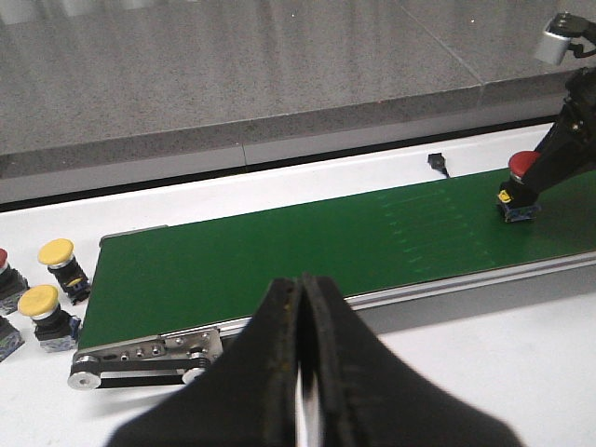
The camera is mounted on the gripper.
need width of the yellow button @ (x=57, y=251)
A: 7.4 centimeters
B: 3.7 centimeters
Answer: B: 3.7 centimeters
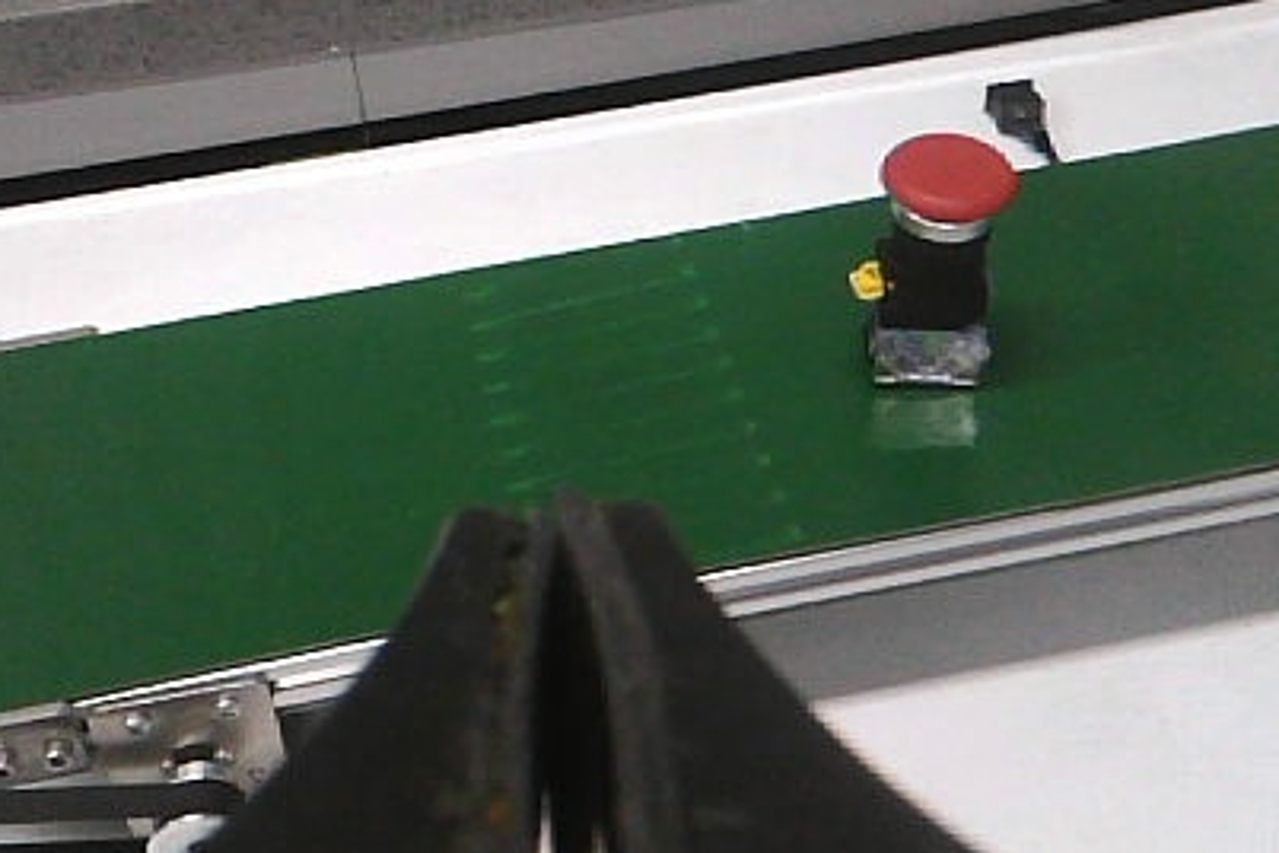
need width of the red button @ (x=946, y=176)
A: 3.8 centimeters
B: 8.4 centimeters
Answer: A: 3.8 centimeters
